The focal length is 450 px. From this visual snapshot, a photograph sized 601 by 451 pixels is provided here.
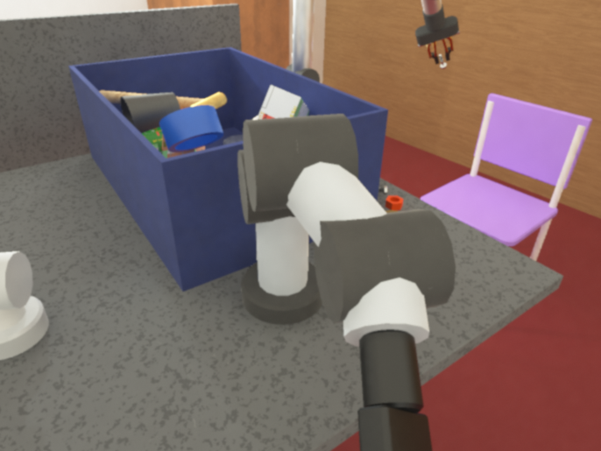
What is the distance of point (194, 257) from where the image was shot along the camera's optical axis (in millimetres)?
676

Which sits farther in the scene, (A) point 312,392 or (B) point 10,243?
(B) point 10,243

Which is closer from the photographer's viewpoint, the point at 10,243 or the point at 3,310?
the point at 3,310

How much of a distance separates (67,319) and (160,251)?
171mm

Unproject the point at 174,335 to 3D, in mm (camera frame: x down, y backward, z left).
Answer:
(153, -619, 174)

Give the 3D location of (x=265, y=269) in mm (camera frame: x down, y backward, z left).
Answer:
(61, -622, 48)

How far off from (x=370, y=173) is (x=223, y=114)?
59.3cm

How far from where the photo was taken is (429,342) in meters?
0.615

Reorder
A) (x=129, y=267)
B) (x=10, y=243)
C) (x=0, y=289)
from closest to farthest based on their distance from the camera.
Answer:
(x=0, y=289)
(x=129, y=267)
(x=10, y=243)

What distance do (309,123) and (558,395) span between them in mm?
1702

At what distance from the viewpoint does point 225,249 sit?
703 mm

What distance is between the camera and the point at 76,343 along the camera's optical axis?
604 millimetres

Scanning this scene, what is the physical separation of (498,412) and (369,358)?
4.916ft

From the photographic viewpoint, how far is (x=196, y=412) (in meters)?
0.521

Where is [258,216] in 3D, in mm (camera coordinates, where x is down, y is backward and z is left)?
(-11, -549, 51)

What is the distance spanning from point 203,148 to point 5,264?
44.9 centimetres

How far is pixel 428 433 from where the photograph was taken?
0.360 m

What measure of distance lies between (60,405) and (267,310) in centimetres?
27.2

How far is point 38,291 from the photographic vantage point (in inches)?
27.19

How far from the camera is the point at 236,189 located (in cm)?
66.1

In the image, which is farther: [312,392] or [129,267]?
[129,267]

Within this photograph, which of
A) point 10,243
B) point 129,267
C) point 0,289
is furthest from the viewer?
point 10,243

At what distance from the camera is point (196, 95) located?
3.863 feet
